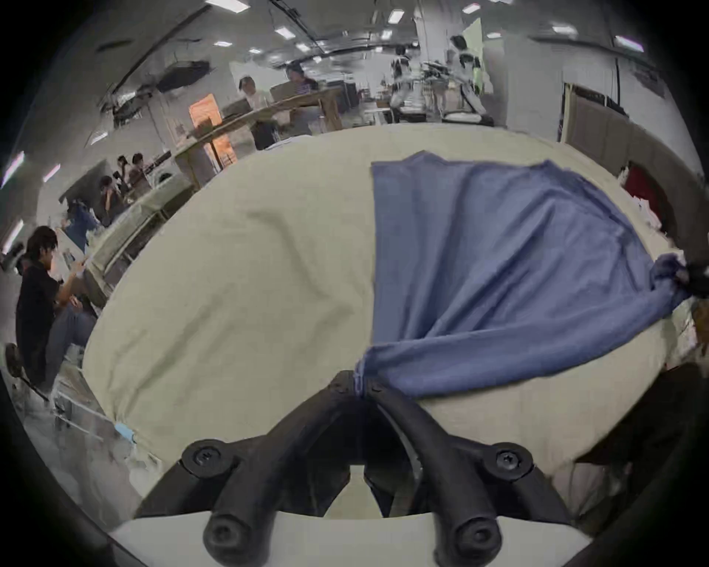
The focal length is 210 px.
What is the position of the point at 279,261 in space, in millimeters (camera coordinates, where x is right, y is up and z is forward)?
(-94, 28, 250)

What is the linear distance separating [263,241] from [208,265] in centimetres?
10.1

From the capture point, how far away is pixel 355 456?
7.5cm

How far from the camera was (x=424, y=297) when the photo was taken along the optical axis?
18.2 cm

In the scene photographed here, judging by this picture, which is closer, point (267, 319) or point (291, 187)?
point (267, 319)

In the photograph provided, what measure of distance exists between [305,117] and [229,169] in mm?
1612

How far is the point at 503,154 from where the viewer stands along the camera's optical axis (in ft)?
1.41

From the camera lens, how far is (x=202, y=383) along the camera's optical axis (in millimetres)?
154

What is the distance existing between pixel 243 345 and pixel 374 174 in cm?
36.8

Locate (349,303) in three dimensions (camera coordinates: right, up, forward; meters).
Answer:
(-0.005, -0.018, 0.195)

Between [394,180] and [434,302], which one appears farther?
[394,180]

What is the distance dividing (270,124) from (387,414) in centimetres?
282.3

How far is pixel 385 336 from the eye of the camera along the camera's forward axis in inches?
6.65

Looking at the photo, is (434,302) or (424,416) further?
(434,302)

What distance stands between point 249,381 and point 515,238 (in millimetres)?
305

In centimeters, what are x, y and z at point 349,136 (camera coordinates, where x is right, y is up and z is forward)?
(-2.2, 58.0, 69.7)

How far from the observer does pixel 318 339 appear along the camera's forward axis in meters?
0.17

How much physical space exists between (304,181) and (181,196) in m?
1.74

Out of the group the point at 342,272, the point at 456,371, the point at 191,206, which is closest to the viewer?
the point at 456,371

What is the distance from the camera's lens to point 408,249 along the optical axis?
210 mm

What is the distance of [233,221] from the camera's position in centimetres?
35.9

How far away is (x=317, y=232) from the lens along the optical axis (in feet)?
0.91

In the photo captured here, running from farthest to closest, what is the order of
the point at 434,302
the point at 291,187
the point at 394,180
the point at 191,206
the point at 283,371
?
the point at 191,206 > the point at 291,187 > the point at 394,180 > the point at 434,302 > the point at 283,371
